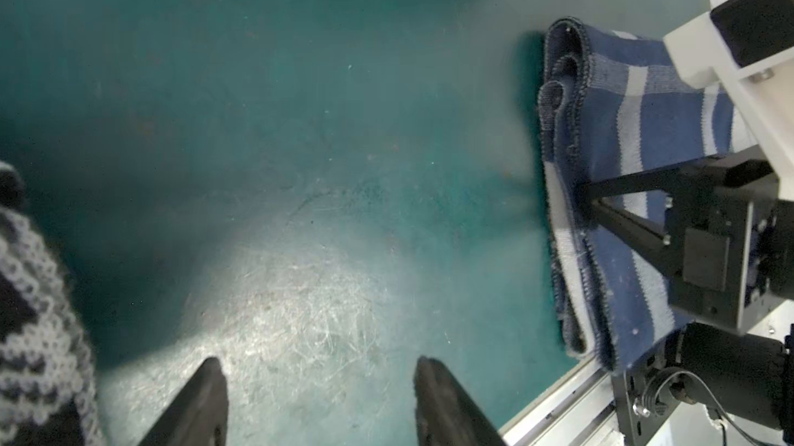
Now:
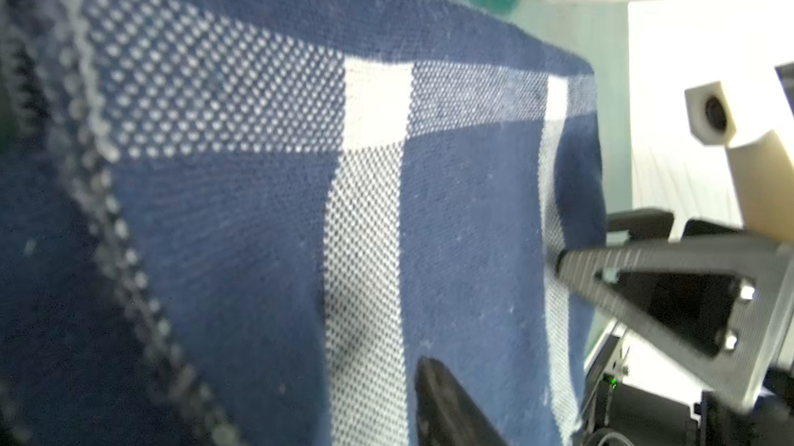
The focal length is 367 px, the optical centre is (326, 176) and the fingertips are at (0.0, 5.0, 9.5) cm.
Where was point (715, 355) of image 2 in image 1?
[662, 247]
